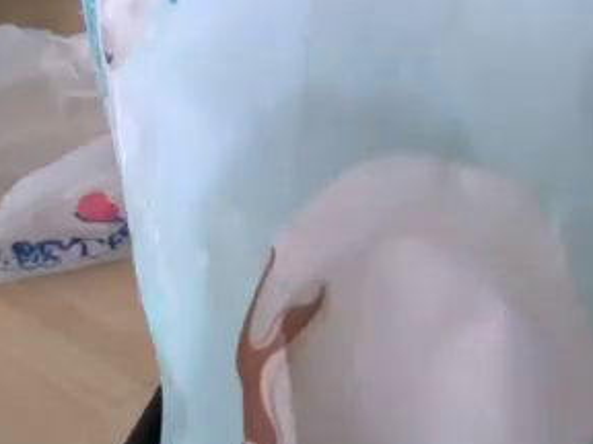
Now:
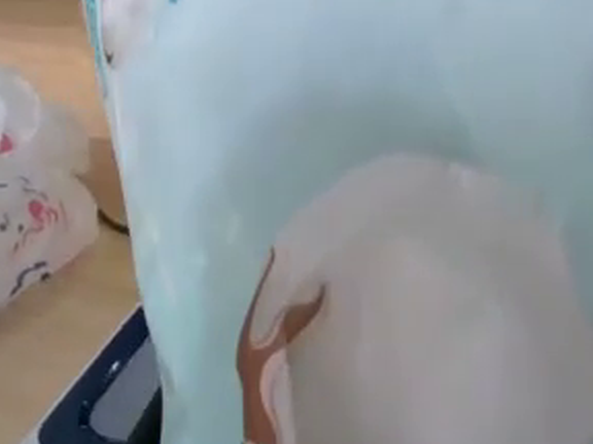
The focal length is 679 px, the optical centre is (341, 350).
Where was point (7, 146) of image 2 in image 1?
hidden
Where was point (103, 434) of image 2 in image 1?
hidden
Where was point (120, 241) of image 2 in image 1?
hidden
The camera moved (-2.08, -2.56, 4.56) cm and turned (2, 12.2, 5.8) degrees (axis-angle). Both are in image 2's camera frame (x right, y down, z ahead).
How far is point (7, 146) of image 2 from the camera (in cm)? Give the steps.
Same point in image 1: hidden, so can't triangulate
Depth by eye ≈ 37.6 cm
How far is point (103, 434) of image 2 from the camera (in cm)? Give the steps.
Same point in image 1: hidden, so can't triangulate
Depth by eye ≈ 15.3 cm
